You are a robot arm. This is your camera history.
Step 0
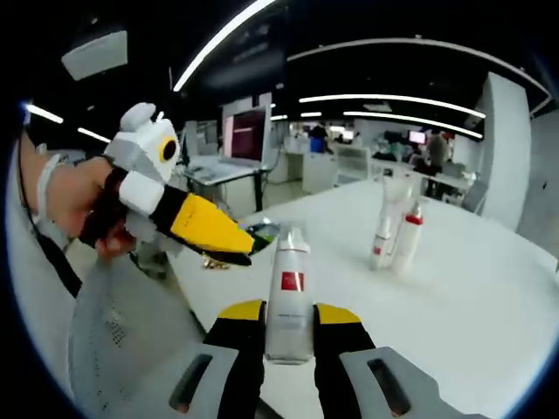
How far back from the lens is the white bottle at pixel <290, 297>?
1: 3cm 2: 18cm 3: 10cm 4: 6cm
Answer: 3
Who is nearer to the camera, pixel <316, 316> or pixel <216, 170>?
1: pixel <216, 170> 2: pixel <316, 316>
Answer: 2
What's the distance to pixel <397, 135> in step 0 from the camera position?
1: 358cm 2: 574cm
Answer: 1
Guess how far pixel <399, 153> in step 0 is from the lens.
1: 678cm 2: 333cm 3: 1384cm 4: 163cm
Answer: 2
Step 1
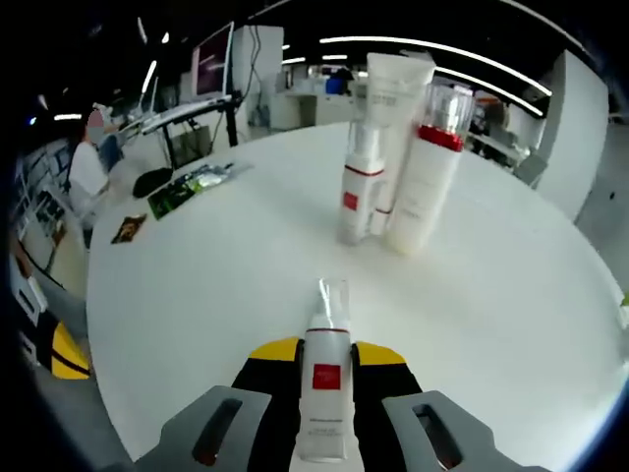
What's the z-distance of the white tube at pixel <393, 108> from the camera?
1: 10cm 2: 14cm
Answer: 2
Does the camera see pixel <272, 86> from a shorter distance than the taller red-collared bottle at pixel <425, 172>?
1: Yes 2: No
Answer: 2
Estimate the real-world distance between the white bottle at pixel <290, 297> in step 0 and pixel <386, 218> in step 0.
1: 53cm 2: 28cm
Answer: 2
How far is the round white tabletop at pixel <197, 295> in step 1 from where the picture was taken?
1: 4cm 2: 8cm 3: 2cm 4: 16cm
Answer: 4
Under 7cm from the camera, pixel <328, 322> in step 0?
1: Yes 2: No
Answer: 2
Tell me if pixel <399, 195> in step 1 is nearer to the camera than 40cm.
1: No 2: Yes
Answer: 2
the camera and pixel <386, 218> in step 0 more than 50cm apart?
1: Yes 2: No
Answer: 2
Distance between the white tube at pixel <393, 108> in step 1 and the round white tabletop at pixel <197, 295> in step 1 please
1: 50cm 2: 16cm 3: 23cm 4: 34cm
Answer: 3
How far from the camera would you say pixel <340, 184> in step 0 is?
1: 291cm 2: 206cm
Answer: 2
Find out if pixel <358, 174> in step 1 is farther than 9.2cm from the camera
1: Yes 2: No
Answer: 1
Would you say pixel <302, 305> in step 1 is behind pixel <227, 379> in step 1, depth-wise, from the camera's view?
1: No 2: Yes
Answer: 2
